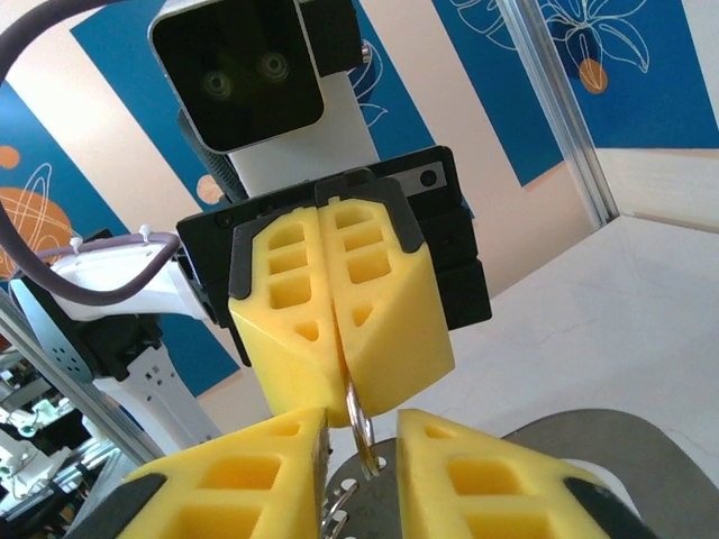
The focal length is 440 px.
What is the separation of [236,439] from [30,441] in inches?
59.27

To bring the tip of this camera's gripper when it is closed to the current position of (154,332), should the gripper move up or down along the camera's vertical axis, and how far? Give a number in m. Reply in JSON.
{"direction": "down", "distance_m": 0.033}

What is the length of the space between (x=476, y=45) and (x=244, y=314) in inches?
31.87

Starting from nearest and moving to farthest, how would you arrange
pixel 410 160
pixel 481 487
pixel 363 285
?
pixel 481 487 < pixel 363 285 < pixel 410 160

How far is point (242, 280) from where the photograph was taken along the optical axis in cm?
11.0

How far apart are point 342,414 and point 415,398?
64.9 centimetres

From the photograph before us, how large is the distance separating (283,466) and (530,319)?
0.706 metres

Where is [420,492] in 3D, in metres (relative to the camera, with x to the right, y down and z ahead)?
(0.009, 0.031, 0.061)

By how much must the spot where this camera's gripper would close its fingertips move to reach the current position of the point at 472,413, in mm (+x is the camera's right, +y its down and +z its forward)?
(157, 165, 511)

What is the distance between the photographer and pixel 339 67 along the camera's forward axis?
14.2 cm

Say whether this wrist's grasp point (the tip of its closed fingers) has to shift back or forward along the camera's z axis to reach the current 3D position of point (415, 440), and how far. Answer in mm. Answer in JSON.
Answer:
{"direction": "back", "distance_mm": 19}

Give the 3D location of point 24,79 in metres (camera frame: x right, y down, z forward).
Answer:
(-0.509, -0.291, 0.668)

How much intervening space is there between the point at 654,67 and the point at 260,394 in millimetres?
840

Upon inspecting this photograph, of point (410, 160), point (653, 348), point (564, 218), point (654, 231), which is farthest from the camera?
point (564, 218)

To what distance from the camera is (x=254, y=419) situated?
0.880 meters

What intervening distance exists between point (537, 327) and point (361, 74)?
0.506 metres

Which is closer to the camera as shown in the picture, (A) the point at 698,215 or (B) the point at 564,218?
(A) the point at 698,215

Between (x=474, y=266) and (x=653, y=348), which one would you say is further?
(x=653, y=348)

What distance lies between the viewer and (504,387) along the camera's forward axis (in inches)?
24.13

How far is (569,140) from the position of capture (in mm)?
818

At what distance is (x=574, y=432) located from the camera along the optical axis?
499mm

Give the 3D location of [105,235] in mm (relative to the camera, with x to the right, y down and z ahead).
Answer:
(-241, -33, 419)

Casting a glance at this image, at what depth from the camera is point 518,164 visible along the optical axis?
83.3 centimetres

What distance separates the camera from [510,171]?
83.3 centimetres

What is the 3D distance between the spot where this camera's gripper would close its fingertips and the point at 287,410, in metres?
0.019

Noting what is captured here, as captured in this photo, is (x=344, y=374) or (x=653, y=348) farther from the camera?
(x=653, y=348)

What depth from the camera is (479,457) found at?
7.1 cm
